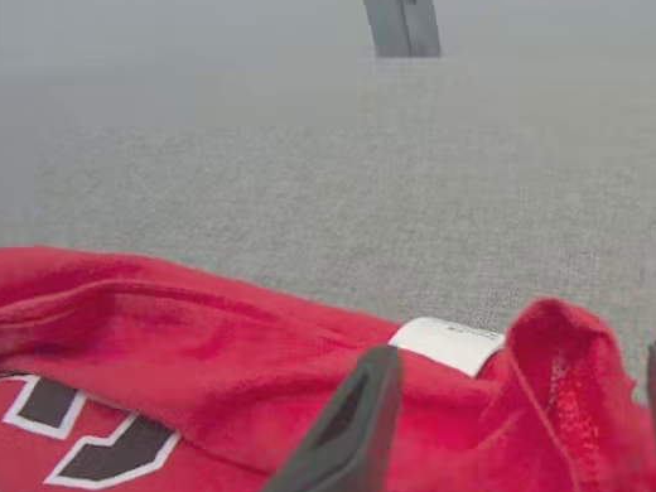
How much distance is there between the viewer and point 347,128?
32.2 cm

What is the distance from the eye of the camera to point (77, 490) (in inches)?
6.89

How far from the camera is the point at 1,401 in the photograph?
0.662 ft

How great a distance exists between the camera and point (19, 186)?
0.35 meters

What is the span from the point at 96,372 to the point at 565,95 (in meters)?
0.24

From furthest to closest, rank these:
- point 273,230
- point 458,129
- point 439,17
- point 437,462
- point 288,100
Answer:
1. point 439,17
2. point 288,100
3. point 458,129
4. point 273,230
5. point 437,462

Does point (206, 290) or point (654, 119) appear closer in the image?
point (206, 290)

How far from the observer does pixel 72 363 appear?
20.4cm

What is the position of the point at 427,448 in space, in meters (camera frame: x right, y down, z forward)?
(0.021, 0.046, 0.139)

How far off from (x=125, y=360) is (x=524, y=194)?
0.15 metres

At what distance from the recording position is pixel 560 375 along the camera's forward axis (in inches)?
4.67

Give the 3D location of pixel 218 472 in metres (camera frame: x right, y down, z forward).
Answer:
(-0.027, 0.058, 0.167)

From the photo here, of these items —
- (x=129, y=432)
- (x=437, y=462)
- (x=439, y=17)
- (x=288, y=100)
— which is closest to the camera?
(x=437, y=462)

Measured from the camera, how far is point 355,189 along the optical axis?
26.9 cm

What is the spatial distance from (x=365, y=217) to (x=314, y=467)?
0.574ft

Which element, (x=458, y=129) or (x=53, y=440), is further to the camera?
(x=458, y=129)

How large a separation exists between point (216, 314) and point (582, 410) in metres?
0.11

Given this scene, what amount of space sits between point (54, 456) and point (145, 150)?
19.0cm

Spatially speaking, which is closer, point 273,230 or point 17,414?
point 17,414

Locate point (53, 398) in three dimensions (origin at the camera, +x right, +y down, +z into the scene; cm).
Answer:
(-7.5, 4.4, 20.0)

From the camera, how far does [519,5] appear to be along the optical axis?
0.62m

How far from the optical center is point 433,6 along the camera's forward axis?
673mm

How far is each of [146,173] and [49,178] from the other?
5.2 centimetres
